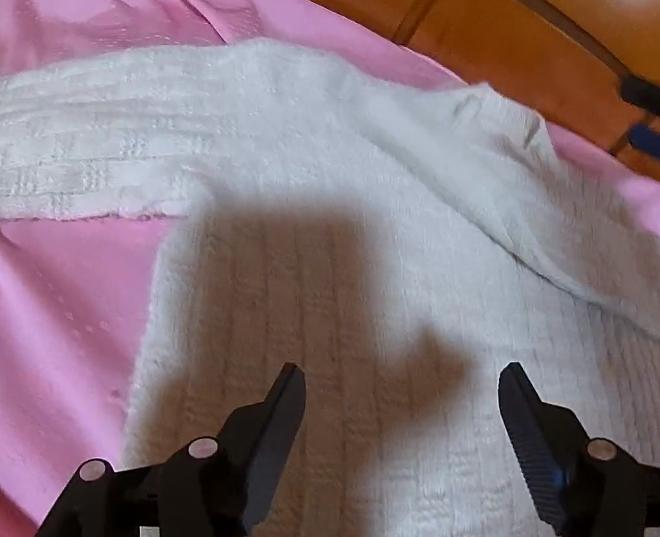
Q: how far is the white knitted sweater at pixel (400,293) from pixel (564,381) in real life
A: 12.3 cm.
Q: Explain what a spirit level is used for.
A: A spirit level is used to check whether a surface is perfectly horizontal or vertical.
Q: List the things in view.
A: In view are a white knitted garment, a pink cloth, two black gripper fingers, an orange-brown surface with dark lines, and partly visible black and blue items at the right edge.
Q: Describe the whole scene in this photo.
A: A white knitted garment with a sleeve stretched out to the left lies on a shiny pink cloth. Two black gripper fingers reach in from the bottom of the view, and a dark shadow falls across the garment. An orange-brown surface with dark lines shows at the top right.
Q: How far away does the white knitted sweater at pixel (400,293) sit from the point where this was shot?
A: 19.6 cm.
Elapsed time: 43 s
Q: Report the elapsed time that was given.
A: The elapsed time is 43 seconds.
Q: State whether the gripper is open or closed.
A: The gripper is open, with its two fingers held apart.
